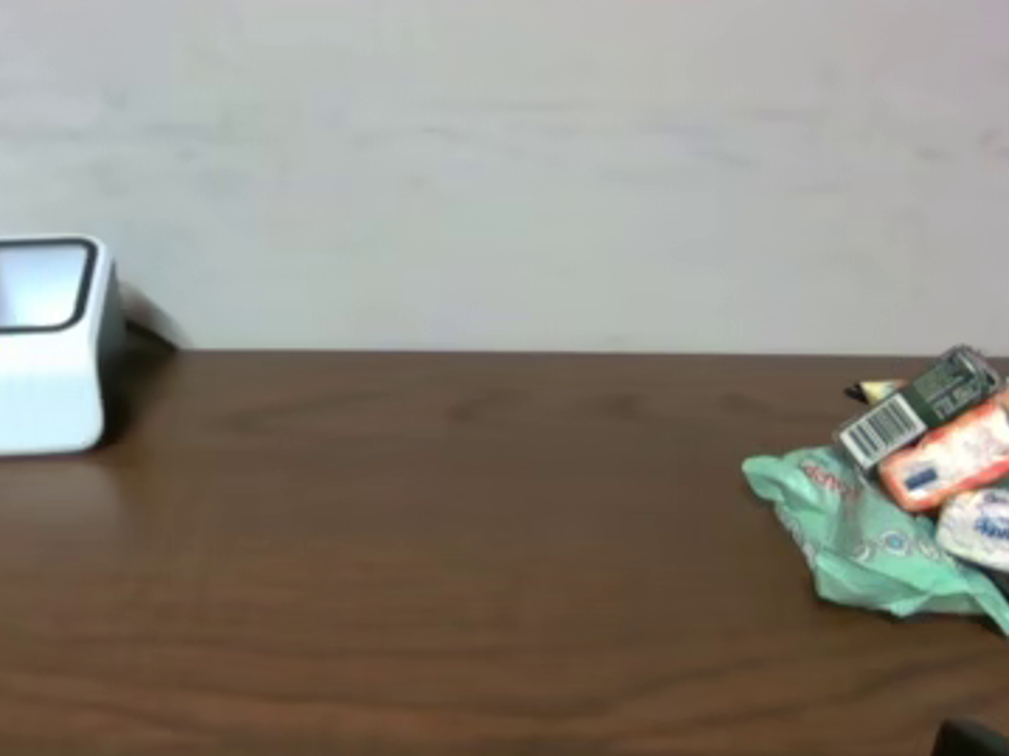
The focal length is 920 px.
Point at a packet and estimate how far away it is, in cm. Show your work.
Pixel: (881, 569)
Opposite edges: (836, 601), (905, 512)
Apparent size = sqrt((905 - 836)^2 + (601 - 512)^2) = 113 px
True size ≈ 4.7 cm
Distance = focal length * true size / apparent size = 920 * 4.7 / 113 = 38.3 cm
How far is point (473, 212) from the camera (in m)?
0.563
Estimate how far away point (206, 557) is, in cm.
41.5
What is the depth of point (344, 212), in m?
0.564
